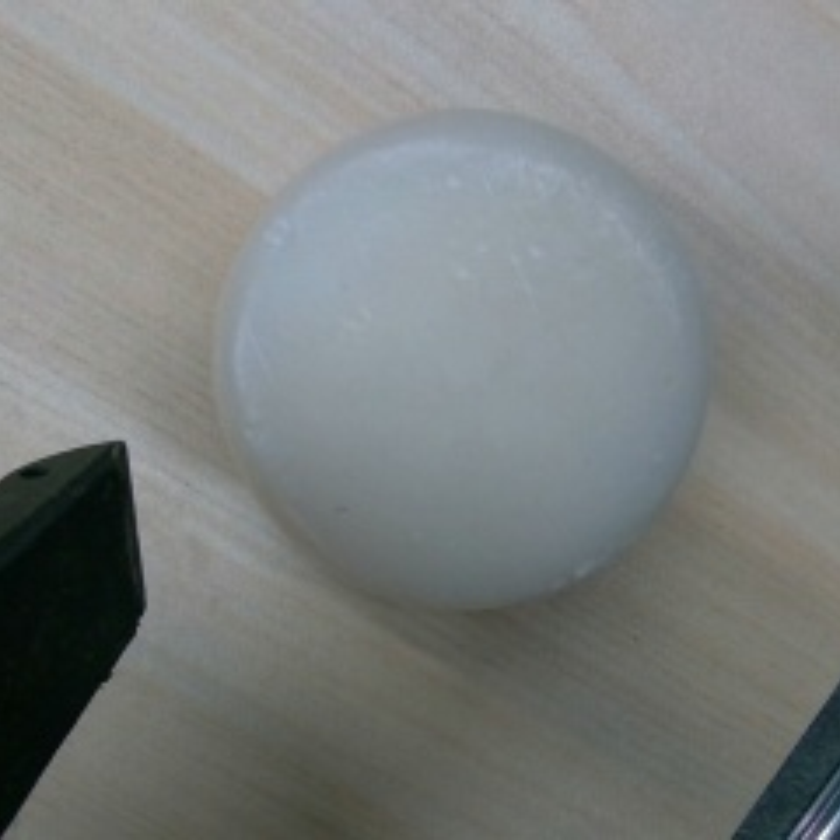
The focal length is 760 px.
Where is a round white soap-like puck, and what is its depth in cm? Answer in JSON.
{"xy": [467, 358], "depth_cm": 9.4}
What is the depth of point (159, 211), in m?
0.123
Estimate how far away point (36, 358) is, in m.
0.125
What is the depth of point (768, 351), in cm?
13.4
